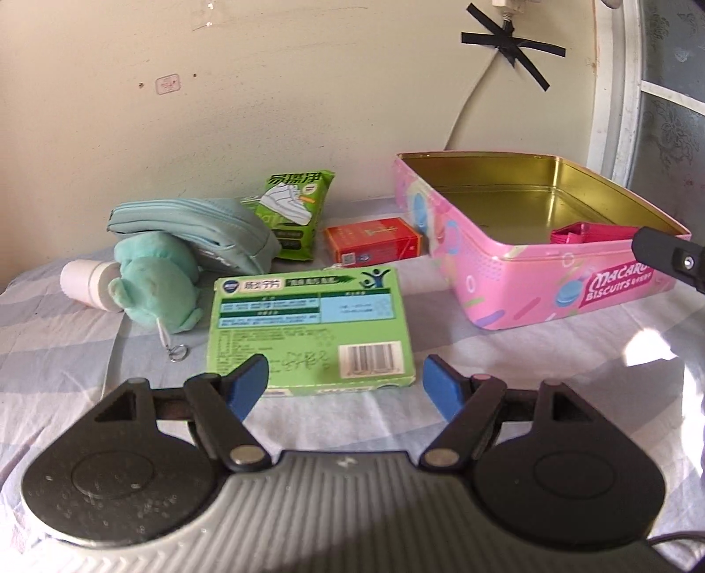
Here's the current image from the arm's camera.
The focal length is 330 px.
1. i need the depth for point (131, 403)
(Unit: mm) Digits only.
77
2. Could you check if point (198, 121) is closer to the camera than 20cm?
no
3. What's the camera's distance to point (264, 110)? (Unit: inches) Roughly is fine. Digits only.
14
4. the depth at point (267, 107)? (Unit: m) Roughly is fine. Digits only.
0.35
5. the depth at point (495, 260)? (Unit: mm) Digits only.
188
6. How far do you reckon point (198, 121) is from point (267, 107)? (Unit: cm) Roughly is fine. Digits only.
9
